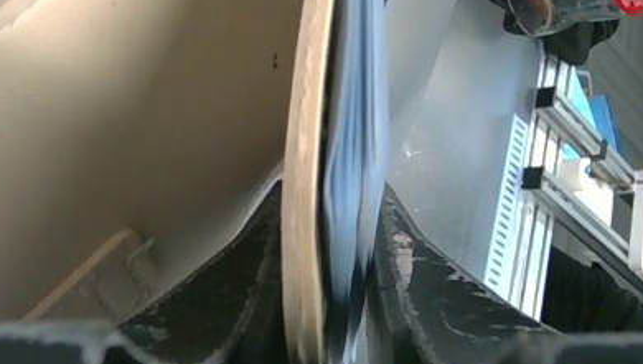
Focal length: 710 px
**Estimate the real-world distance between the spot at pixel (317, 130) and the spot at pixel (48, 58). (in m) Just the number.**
0.038

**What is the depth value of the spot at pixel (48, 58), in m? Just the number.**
0.096

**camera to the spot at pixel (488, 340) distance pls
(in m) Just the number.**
0.072

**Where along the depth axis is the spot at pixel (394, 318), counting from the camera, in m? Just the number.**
0.081

